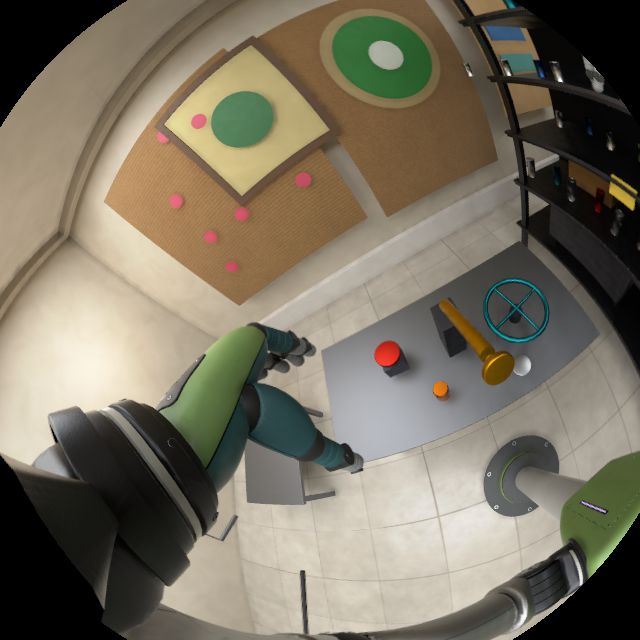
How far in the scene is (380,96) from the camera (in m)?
0.981

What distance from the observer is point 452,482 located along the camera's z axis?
1.015 metres

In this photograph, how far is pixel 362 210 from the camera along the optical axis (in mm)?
1727

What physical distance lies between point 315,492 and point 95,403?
2111mm

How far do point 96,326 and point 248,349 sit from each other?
2608mm

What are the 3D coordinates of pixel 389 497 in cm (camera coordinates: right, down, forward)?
(49.1, 125.5, 119.1)

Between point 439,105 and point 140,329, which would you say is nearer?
point 439,105

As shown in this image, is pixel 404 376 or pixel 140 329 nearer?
pixel 404 376

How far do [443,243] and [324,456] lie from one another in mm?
2468

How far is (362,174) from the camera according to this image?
1484 millimetres

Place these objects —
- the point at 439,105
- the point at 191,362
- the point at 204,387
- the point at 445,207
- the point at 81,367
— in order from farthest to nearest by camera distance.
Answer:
1. the point at 191,362
2. the point at 445,207
3. the point at 81,367
4. the point at 439,105
5. the point at 204,387

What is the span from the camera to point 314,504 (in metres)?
1.440

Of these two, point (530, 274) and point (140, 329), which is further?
point (140, 329)

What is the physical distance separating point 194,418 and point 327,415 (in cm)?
197.5

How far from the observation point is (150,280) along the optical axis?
2.071 m

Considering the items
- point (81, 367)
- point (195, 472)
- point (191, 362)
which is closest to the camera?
point (195, 472)

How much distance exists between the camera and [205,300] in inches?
96.17

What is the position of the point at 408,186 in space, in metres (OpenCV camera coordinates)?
(0.750, -1.131, 1.573)

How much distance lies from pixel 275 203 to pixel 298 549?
2951mm

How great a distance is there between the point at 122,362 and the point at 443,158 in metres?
3.540

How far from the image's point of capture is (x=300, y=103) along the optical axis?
3.328ft

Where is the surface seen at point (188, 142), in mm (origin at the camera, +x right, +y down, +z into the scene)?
(-947, -1278, 1063)

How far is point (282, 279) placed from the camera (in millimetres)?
2396
